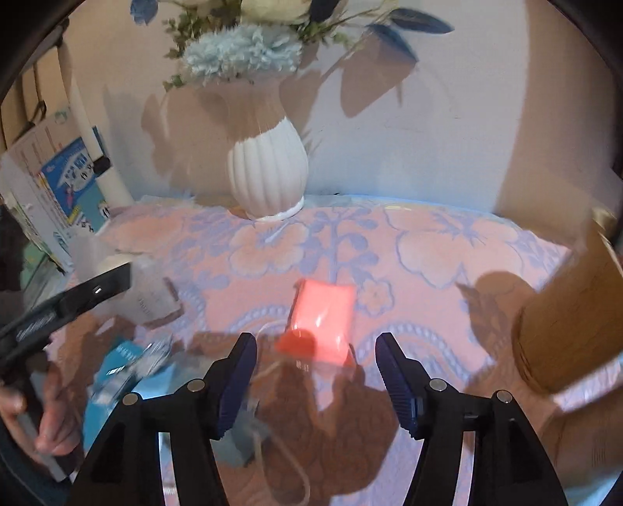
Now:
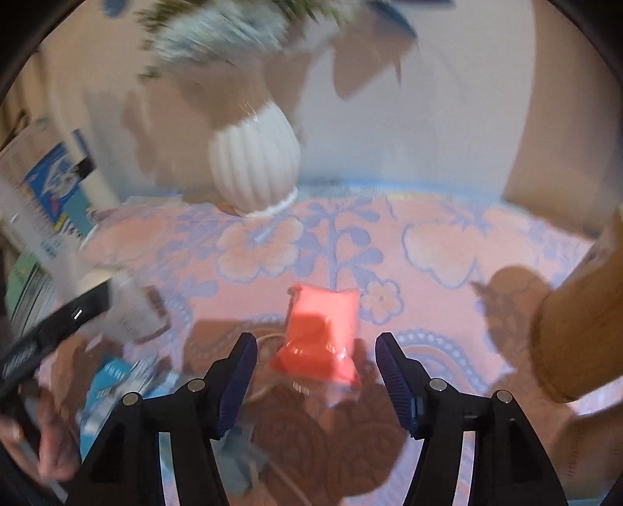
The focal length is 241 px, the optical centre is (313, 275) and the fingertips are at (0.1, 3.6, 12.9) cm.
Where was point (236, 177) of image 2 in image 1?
[250, 184]
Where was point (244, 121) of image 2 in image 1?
[260, 134]
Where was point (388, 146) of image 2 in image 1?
[387, 160]
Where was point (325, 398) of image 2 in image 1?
[323, 377]
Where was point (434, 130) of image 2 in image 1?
[430, 147]
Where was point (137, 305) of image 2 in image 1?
[155, 287]
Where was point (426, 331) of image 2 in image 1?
[414, 324]
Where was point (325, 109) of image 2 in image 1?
[332, 125]
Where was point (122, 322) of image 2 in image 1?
[139, 302]
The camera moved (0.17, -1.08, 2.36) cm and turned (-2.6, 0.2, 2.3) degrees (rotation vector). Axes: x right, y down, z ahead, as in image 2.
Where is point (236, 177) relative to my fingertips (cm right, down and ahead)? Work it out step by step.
In image 1: (250, 184)
Lens distortion: small
Without the rotation = (250, 184) rotated by (2.6, -0.2, -2.3) degrees = (244, 174)
Shift in x = 244 − 236 = 8 px, too small to triangulate
Estimated depth ≈ 18.8 cm
Right of the camera ≈ -6.6 cm
Down from the camera ≈ -8.4 cm
Offset = (right, down, depth) − fingertips = (-6.6, -8.4, 18.8) − (0.1, 3.6, 12.9) = (-6.7, -12.0, 5.9) cm
Between the fingers? no
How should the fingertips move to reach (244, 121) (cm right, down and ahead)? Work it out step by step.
In image 1: (260, 134)
Lens distortion: too large to triangulate
Estimated depth ≈ 15.9 cm
Right of the camera ≈ -5.6 cm
Down from the camera ≈ -12.4 cm
Offset = (right, down, depth) − fingertips = (-5.6, -12.4, 15.9) − (0.1, 3.6, 12.9) = (-5.7, -16.0, 3.0) cm
Between the fingers? no
